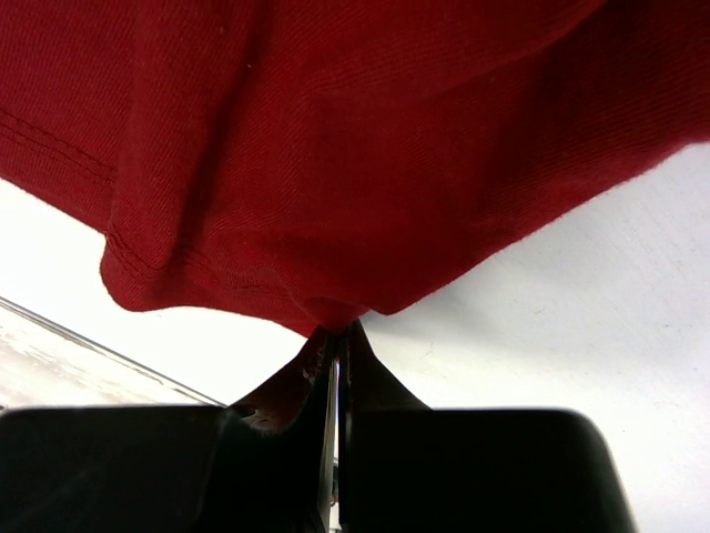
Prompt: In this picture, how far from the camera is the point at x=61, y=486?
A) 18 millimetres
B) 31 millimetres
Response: B

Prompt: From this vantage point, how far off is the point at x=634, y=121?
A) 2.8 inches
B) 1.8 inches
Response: A

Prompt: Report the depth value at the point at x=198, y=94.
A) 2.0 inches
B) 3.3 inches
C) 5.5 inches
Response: B

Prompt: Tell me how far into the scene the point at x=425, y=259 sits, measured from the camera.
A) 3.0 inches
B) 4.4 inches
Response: B

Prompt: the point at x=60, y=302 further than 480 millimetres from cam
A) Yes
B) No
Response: B

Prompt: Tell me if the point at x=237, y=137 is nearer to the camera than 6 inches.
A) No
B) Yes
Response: B

